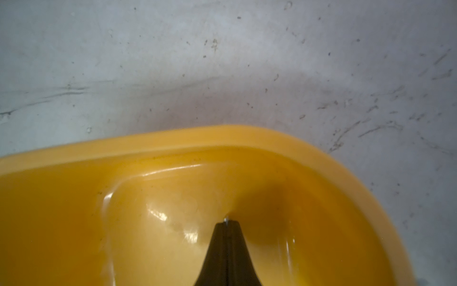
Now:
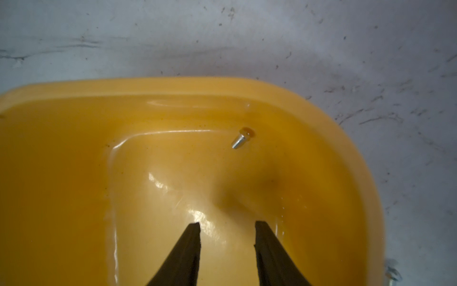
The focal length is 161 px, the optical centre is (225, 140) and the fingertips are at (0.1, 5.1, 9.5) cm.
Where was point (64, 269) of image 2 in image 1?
out of view
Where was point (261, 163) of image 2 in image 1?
[263, 190]
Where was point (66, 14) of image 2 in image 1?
[51, 65]
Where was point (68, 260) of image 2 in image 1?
out of view
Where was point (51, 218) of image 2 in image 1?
out of view
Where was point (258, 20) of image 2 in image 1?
[242, 47]
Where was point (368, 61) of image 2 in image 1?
[356, 73]
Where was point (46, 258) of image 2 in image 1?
out of view
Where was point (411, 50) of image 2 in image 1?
[396, 58]
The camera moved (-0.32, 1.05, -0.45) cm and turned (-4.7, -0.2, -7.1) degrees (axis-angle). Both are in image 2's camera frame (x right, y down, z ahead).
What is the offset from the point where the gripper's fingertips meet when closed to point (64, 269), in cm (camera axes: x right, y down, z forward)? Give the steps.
Same point in image 1: out of view, so can't triangulate
Depth: about 10.4 cm
Right of the camera: about -10.4 cm
Down from the camera: about 7.8 cm
Offset = (right, down, depth) - fingertips = (-10.4, 7.8, 10.4) - (0.1, 5.1, 9.5) = (-10.5, 2.7, 0.9) cm
Is that point where the fingertips would close? no
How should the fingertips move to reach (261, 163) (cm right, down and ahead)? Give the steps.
Same point in image 1: (263, 190)
Lens distortion: small
Without the rotation = (263, 190) rotated by (4.7, 0.2, 7.1) degrees = (257, 180)
Shift in y = 180 - 163 = 17 px
Pixels from centre = 180 - 140 = 40 px
Depth = (focal length * move down - pixels from centre * move ahead) / shift = (161 * 1.05 - 40 * (-0.45)) / 17 = (169.05 - (-18)) / 17 = 187.05 / 17 = 11.0 cm
Right of the camera: about 2.5 cm
Down from the camera: about 1.4 cm
Offset = (right, down, depth) - fingertips = (2.5, 1.4, 11.0) - (0.1, 5.1, 9.5) = (2.4, -3.7, 1.5) cm
Is that point where the fingertips would close? no
